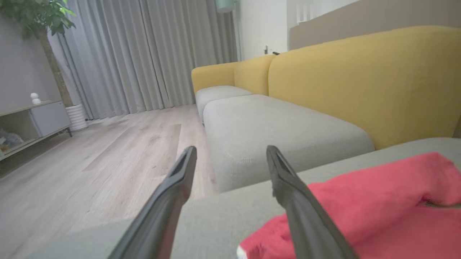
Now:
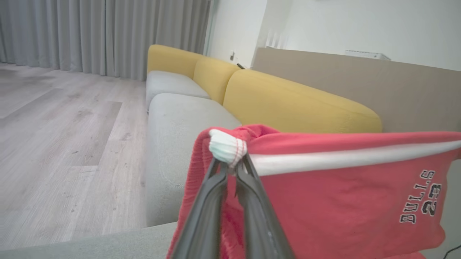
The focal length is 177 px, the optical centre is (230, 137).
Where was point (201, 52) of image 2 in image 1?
[236, 60]
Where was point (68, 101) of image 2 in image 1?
[141, 133]
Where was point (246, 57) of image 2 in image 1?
[280, 44]
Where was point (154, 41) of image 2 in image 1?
[194, 66]
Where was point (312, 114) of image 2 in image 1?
[373, 57]
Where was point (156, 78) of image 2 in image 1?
[203, 93]
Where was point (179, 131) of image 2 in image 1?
[233, 120]
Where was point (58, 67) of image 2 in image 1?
[129, 112]
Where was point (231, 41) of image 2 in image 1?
[261, 37]
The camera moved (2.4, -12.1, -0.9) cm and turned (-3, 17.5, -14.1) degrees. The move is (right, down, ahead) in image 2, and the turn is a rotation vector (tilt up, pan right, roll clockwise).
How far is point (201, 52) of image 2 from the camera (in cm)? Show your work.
Match in image 1: (236, 60)
Lens distortion: small
With the camera's turn undone = (236, 60) rotated by (3, -17.5, 14.1) degrees = (202, 44)
Parallax in y = 44 - 52 = -8 px, too small to triangulate
Depth by eye ~ 329.1 cm
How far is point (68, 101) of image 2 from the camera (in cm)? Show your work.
Match in image 1: (141, 133)
Lens distortion: too large to triangulate
Depth by eye ~ 165.0 cm
